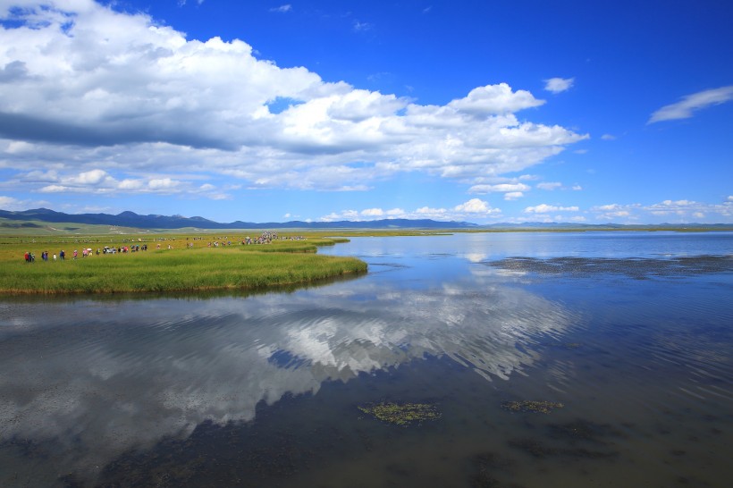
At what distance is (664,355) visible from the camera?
16.9 m

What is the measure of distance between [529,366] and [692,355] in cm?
676

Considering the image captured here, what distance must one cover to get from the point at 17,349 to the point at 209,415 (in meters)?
13.0

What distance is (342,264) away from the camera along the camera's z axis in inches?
1951

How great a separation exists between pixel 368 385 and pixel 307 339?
6733mm

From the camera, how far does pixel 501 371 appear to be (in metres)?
15.5

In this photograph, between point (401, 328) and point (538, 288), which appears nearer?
point (401, 328)

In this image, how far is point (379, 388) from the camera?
1418 centimetres

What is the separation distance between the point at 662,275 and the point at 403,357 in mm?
36302

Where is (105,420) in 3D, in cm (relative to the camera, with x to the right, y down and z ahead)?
(-730, 493, 1205)

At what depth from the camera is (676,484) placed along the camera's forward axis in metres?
8.80

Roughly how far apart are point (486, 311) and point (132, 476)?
816 inches

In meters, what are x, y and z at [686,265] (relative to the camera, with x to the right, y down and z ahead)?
(37.30, 2.56, 50.34)

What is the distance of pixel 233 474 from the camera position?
946cm

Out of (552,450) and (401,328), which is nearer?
(552,450)

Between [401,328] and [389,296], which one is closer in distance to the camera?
[401,328]

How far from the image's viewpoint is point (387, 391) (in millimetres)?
13914

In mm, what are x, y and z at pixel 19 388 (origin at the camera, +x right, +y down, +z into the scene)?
(-11693, 4861, 14523)

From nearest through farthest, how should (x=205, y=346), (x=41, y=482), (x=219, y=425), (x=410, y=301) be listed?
(x=41, y=482) < (x=219, y=425) < (x=205, y=346) < (x=410, y=301)

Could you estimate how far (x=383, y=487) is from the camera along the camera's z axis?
8.91 m

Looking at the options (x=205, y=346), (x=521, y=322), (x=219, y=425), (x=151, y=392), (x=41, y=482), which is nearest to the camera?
(x=41, y=482)

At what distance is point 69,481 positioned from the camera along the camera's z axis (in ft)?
30.1

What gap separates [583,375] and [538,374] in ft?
4.88
